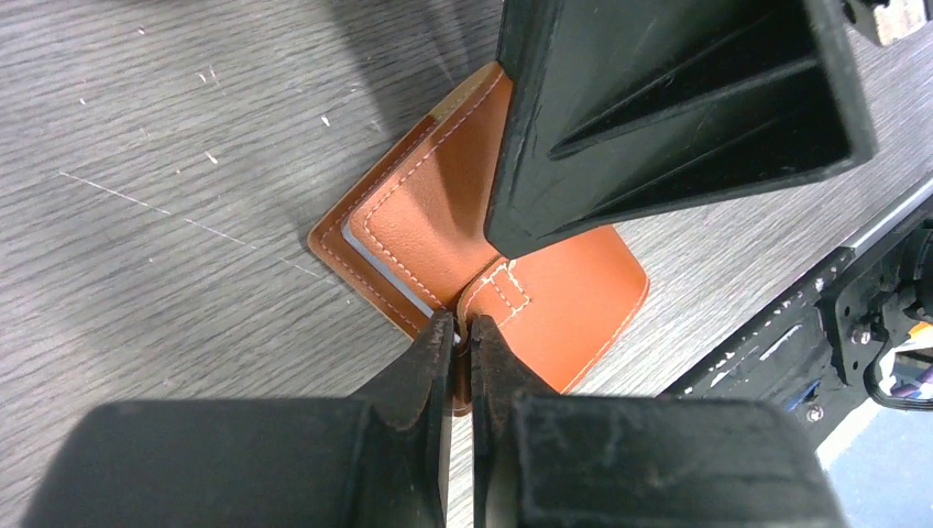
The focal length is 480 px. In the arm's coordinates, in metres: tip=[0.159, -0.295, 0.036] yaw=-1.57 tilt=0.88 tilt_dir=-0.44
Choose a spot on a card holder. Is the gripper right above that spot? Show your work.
Card holder: at (399, 241)
Where the gripper would land: (428, 311)
Error right in the image: about -0.021 m
Error up in the image: about 0.026 m
Image right, in the arm's axes = (cos(yaw), sin(yaw)) = (cos(-1.57), sin(-1.57)) = (0.001, -1.000)
Image up, in the arm's axes = (-sin(yaw), cos(yaw)) = (1.000, 0.001)
Move = error right * image right + error up * image up = -0.021 * (0.001, -1.000) + 0.026 * (1.000, 0.001) = (0.026, 0.021) m
Goal = tip + move = (0.159, -0.295) + (0.026, 0.021) = (0.185, -0.274) m
Length of the move = sqrt(0.026^2 + 0.021^2) = 0.033 m
Lined up (within 0.02 m)? 0.033 >= 0.02, so no
